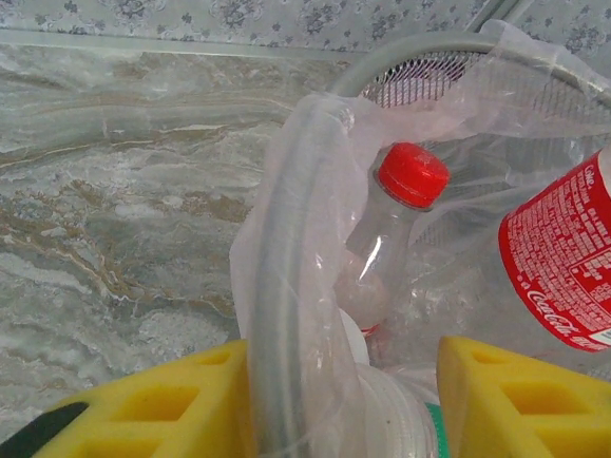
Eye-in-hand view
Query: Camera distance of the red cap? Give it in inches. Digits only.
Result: 6.9
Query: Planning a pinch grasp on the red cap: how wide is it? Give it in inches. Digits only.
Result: 1.1
